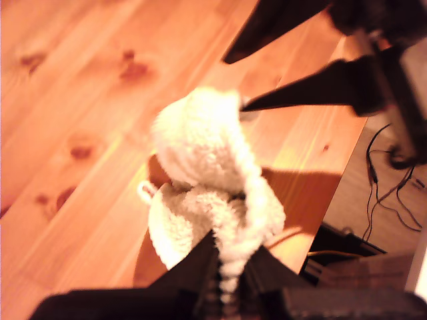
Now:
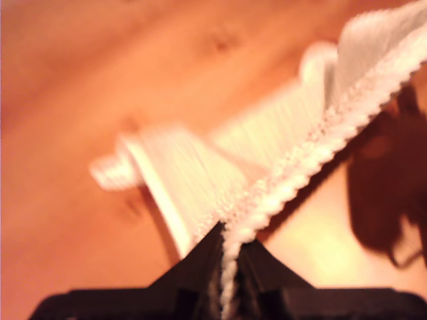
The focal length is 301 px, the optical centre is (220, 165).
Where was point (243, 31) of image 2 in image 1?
[31, 60]
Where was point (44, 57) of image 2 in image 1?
out of view
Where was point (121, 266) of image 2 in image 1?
out of view
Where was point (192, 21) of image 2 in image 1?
out of view
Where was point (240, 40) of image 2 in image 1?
[29, 69]
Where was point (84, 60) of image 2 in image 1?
out of view
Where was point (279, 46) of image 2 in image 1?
[66, 71]
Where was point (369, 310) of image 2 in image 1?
on the gripper
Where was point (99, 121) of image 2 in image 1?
out of view
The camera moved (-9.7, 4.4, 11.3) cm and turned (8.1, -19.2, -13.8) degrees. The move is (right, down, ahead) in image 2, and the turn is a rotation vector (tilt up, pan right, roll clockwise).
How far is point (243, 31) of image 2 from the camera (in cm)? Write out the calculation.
In image 1: (31, 60)
Lens distortion: small
With the camera's turn undone = (31, 60) rotated by (-8.1, 19.2, 13.8) degrees = (175, 91)
Shift in x = 175 - 243 = -68 px
Pixels from centre = 175 - 220 = -45 px
Depth = (focal length × move right - pixels from centre × move ahead) / shift = (301 × (-9.7) - (-45) × 11.3) / (-68) = (-2919.7 - (-508.5)) / (-68) = -2411.2 / (-68) = 35.5 cm
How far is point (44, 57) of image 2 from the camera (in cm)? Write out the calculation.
In image 1: out of view, so can't triangulate
Depth ≈ 37.7 cm
